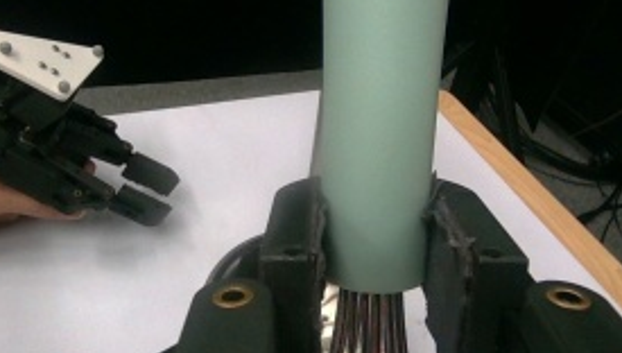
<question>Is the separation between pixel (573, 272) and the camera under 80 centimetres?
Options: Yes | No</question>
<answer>Yes</answer>
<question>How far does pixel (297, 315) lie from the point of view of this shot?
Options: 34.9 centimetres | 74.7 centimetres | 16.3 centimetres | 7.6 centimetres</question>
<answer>7.6 centimetres</answer>
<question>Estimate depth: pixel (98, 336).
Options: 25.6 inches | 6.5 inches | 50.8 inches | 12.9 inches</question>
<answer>12.9 inches</answer>
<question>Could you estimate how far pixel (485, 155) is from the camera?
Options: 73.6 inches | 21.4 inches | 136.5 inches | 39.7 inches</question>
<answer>21.4 inches</answer>
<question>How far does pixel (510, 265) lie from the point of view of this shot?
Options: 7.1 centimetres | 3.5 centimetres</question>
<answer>7.1 centimetres</answer>
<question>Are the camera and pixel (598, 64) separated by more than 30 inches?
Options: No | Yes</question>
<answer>Yes</answer>
